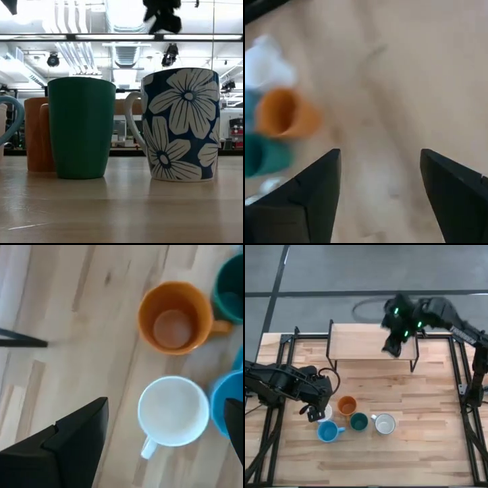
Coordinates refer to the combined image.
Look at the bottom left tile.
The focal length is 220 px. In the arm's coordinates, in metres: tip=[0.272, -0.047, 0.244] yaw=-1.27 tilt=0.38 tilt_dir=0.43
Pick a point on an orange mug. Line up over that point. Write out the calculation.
Orange mug: at (173, 318)
Spot straight below the gripper: (162, 387)
Offset right in the picture ≈ 0.019 m
Offset up in the picture ≈ 0.105 m
Picture right, in the arm's axes = (cos(yaw), sin(yaw)) = (cos(-1.27), sin(-1.27)) = (0.296, -0.955)
Picture up, in the arm's axes = (-sin(yaw), cos(yaw)) = (0.955, 0.296)
Move = offset right * picture right + offset up * picture up = 0.019 * (0.296, -0.955) + 0.105 * (0.955, 0.296) = (0.106, 0.013) m
Target = tip + move = (0.272, -0.047) + (0.106, 0.013) = (0.378, -0.034) m
Distance to move = sqrt(0.106^2 + 0.013^2) = 0.107 m
Lined up to begin with (within 0.02 m)? 0.107 >= 0.02, so no
